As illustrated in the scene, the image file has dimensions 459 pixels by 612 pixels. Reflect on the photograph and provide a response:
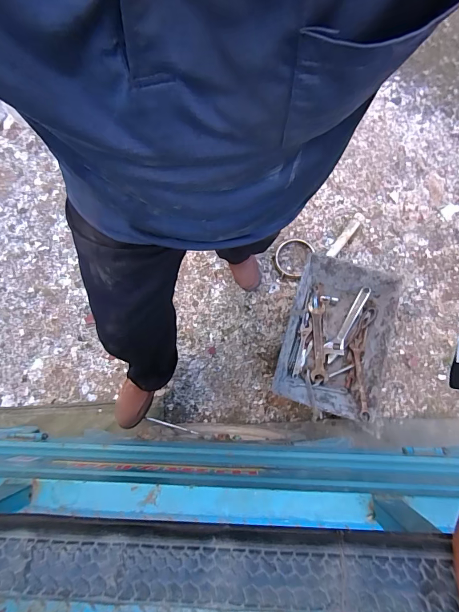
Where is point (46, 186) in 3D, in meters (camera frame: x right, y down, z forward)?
(-0.711, -0.464, 1.344)

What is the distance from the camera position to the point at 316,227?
1.29 meters

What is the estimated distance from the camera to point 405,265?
1.23 meters

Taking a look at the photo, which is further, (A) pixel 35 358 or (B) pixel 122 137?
(A) pixel 35 358

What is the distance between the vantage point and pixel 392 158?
4.424 feet

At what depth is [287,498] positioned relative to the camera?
1.179 ft

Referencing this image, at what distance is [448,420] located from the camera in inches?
42.49

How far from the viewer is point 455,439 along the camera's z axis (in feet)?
3.39

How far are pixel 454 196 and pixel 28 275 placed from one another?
1.60 meters

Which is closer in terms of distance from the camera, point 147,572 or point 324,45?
point 324,45

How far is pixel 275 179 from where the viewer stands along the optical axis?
0.32 m

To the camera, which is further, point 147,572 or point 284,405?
point 284,405

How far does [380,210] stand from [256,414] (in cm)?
87.3

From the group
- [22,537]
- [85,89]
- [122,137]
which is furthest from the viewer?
[22,537]

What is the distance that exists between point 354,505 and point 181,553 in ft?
0.68

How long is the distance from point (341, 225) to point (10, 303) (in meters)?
1.23

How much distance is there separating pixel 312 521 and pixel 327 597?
0.450 feet

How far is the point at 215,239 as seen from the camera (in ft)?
1.41

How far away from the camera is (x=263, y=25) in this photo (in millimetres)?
158

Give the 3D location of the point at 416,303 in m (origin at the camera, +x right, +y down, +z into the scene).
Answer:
(0.646, -0.010, 1.199)

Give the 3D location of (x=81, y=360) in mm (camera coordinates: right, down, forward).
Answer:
(-495, 181, 1162)

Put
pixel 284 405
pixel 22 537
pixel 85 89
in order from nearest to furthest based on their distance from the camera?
pixel 85 89
pixel 22 537
pixel 284 405

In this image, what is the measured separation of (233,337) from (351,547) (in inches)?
38.18
